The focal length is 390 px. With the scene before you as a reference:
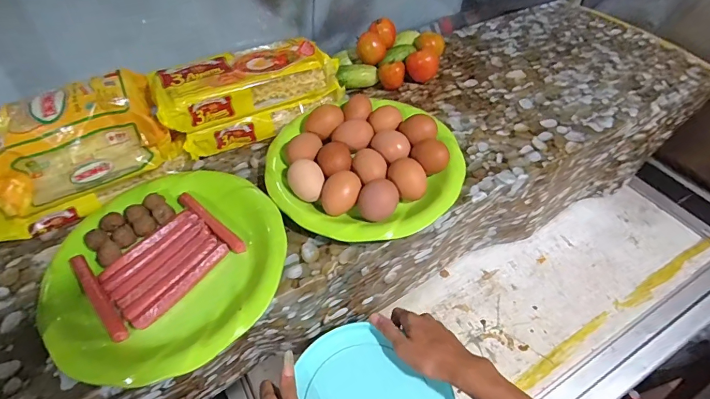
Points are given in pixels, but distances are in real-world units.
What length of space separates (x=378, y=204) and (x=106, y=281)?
0.957ft

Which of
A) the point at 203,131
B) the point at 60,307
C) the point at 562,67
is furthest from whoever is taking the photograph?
the point at 562,67

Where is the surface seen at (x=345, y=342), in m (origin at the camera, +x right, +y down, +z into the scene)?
(-0.011, 0.177, 0.489)

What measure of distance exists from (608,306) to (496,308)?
0.18 meters

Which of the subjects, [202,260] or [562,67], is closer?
[202,260]

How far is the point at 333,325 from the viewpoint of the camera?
0.52 m

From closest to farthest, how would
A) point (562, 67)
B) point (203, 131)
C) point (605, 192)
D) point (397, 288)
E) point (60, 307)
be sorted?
1. point (60, 307)
2. point (203, 131)
3. point (397, 288)
4. point (562, 67)
5. point (605, 192)

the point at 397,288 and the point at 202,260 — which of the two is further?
the point at 397,288

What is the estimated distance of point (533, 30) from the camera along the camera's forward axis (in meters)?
0.74

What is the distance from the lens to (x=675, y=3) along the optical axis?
691 mm

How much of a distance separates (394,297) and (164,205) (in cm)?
32.8

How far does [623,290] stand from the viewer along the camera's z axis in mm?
640

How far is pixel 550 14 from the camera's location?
786 millimetres

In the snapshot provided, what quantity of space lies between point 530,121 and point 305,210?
0.35 m

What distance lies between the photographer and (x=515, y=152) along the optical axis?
1.758ft

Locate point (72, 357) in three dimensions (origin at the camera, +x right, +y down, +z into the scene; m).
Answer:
(-0.251, 0.141, 0.351)

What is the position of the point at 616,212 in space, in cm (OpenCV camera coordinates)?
(48.8, 2.5, 73.9)

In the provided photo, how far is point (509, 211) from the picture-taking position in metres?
0.56

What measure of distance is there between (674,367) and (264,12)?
1.30m

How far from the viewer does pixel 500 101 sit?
1.980ft

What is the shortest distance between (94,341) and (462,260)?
521mm

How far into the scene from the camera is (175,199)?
1.561ft

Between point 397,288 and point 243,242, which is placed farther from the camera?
point 397,288
